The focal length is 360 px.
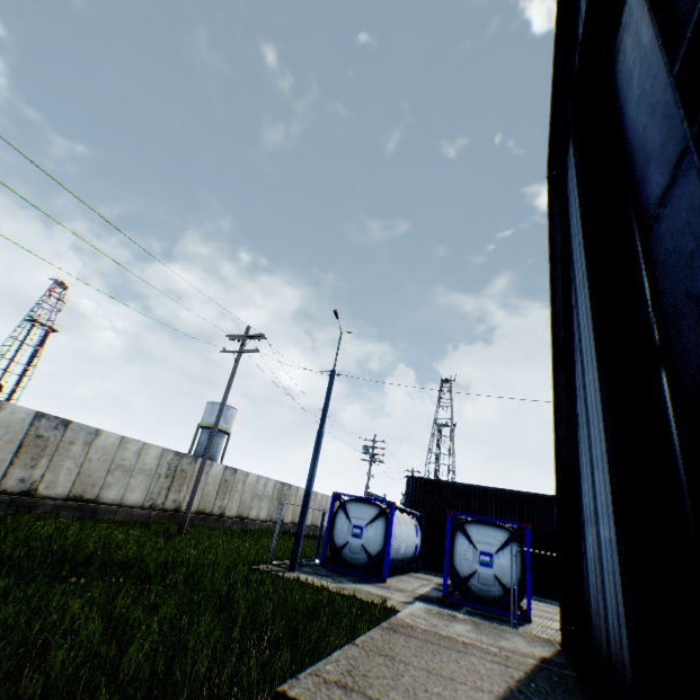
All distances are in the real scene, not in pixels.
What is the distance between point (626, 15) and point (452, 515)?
14801 millimetres

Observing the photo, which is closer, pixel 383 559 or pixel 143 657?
pixel 143 657

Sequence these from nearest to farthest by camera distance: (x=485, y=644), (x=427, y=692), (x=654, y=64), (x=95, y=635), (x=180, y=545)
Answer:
(x=427, y=692) → (x=95, y=635) → (x=654, y=64) → (x=485, y=644) → (x=180, y=545)

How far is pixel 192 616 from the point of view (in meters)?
5.82

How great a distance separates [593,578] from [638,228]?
589 centimetres

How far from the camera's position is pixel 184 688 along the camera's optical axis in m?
3.89

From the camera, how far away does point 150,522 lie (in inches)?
693

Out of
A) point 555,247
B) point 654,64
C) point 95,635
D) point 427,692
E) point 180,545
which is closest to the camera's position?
point 427,692

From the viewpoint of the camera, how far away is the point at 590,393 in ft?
21.5

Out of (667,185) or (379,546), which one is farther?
(379,546)

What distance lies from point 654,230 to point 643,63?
8.78 ft

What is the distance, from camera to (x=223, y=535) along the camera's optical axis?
56.5 ft

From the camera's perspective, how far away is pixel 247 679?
4.25m

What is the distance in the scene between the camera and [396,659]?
4.80 m

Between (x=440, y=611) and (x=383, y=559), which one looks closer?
(x=440, y=611)

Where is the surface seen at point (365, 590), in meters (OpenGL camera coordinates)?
(0.52, -8.02, -11.97)

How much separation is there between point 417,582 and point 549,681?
12333mm

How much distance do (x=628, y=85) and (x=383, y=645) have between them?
32.1ft

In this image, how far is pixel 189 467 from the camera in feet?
65.3

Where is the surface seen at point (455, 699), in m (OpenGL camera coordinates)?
(1.18, -3.89, -3.98)

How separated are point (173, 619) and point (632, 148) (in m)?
10.2

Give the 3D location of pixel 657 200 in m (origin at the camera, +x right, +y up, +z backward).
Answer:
(4.16, 2.03, -4.96)

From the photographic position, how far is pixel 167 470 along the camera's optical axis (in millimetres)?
18570
